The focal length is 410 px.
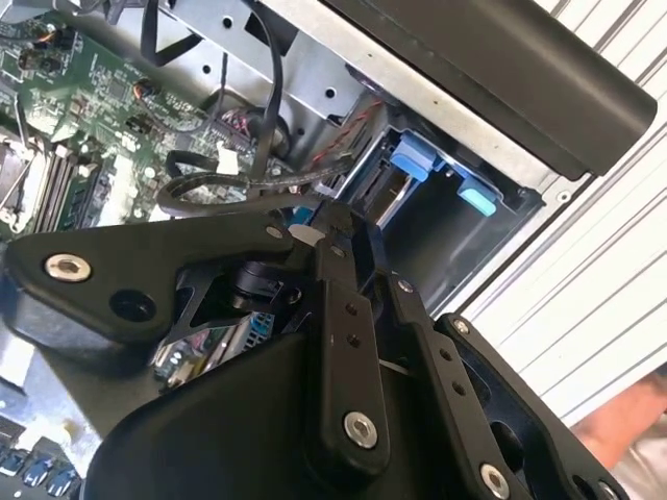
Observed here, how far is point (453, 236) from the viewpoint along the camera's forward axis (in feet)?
0.75

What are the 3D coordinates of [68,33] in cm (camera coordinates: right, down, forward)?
(-18.7, -15.2, 28.8)

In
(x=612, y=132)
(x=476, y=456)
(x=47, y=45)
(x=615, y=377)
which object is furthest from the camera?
(x=615, y=377)

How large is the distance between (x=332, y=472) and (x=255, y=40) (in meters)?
0.20

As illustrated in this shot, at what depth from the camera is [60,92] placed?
1.008 ft

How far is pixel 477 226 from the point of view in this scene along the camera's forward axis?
0.21 m

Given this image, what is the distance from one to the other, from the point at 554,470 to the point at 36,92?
0.39 m

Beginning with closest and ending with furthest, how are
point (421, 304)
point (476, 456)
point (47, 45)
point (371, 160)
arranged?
point (476, 456) → point (421, 304) → point (371, 160) → point (47, 45)

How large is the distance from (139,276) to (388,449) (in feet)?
0.17

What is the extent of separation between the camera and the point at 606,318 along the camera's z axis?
0.38 m

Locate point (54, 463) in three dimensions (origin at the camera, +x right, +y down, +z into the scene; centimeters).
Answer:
(-23.7, 18.2, 34.7)

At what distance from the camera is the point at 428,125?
0.545 feet

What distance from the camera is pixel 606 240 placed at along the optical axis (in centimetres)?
34.2

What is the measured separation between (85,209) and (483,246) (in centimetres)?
32.0

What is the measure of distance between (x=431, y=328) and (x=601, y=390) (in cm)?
41.0

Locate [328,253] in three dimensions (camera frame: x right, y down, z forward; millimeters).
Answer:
(-1, 1, 115)

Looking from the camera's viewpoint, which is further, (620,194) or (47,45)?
(620,194)

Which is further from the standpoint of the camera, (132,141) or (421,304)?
(132,141)

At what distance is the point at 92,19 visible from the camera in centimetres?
29.1

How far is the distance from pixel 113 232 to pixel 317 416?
2.05 inches

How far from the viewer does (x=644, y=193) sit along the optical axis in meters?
0.32

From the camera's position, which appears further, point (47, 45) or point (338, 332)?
point (47, 45)

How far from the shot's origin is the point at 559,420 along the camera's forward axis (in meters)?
0.09
